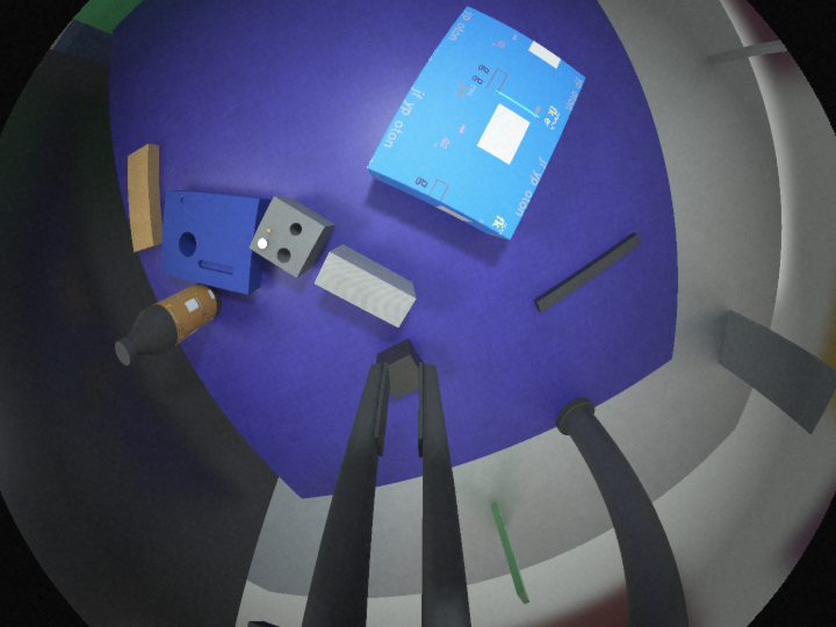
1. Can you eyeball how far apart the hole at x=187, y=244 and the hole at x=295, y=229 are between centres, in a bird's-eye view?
7 inches
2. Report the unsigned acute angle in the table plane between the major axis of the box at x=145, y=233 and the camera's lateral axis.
88 deg
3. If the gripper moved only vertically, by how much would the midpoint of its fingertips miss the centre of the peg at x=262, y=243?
7 inches
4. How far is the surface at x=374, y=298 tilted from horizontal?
0 deg
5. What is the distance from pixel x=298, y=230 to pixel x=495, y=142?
10 inches
